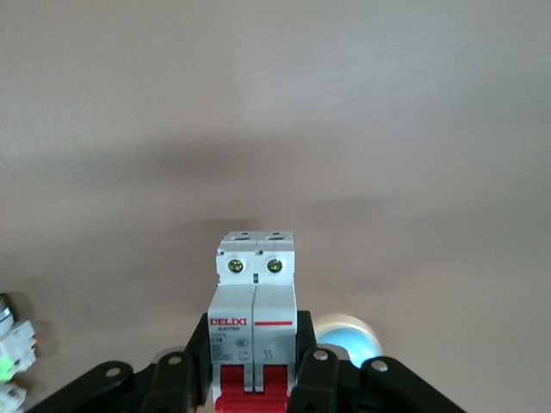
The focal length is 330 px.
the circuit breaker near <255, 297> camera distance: 0.145 metres
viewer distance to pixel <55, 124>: 0.240 metres
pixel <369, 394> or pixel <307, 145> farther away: pixel <307, 145>
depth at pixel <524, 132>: 0.239 metres
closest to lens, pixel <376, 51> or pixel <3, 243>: pixel <376, 51>
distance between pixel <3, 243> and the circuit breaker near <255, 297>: 0.244 metres
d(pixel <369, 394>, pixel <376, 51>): 0.208 metres
